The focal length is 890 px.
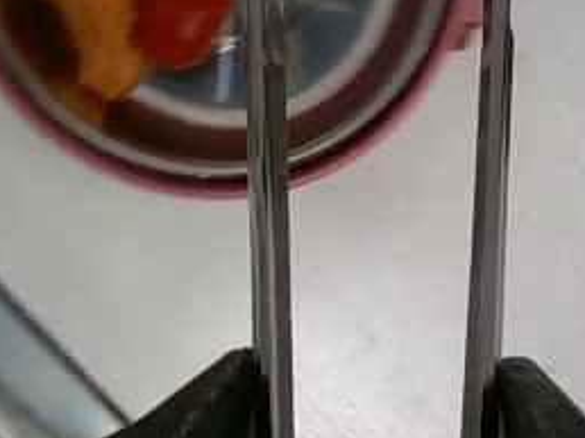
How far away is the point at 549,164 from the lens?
0.326 m

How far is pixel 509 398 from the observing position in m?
0.122

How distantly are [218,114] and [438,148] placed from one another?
3.13 inches

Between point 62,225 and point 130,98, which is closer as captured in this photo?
point 130,98

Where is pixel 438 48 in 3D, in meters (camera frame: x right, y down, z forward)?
(0.042, -0.048, 0.253)

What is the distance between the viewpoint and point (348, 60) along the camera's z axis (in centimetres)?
31.3

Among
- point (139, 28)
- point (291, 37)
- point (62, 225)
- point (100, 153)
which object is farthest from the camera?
point (62, 225)

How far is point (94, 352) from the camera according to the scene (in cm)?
34.4

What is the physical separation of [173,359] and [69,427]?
5.4 centimetres

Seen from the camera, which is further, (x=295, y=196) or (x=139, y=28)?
(x=295, y=196)

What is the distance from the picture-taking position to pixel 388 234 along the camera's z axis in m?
0.332

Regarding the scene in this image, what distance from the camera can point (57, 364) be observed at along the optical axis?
35.3cm

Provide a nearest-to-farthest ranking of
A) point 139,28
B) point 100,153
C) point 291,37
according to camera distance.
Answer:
point 100,153 < point 139,28 < point 291,37

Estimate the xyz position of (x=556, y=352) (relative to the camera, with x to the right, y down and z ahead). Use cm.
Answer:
(10.5, 5.3, 34.1)

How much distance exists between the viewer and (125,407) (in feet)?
1.142

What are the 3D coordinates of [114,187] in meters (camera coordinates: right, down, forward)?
(-0.062, -0.011, 0.330)

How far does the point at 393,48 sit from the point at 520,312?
12.1cm

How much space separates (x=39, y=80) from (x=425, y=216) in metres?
0.142

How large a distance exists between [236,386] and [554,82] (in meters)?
0.228

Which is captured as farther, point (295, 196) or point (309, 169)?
point (295, 196)

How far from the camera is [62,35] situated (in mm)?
285

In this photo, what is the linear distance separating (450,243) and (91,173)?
0.434 ft

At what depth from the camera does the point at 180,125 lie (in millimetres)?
309
